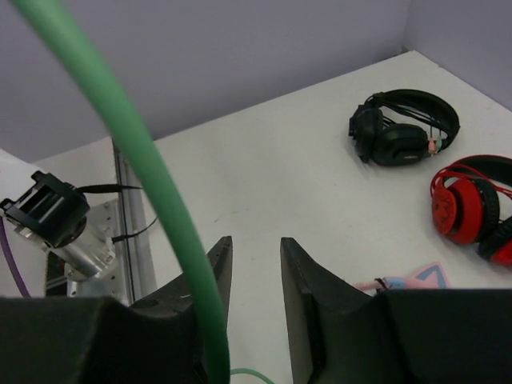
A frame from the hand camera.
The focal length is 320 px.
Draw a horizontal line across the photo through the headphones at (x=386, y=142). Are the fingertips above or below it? below
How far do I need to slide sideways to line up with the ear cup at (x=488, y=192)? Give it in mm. right: 284
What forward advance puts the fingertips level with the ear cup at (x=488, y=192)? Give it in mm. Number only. 172
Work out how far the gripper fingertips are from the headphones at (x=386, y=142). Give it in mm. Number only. 412
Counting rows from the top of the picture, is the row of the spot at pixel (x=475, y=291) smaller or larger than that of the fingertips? larger
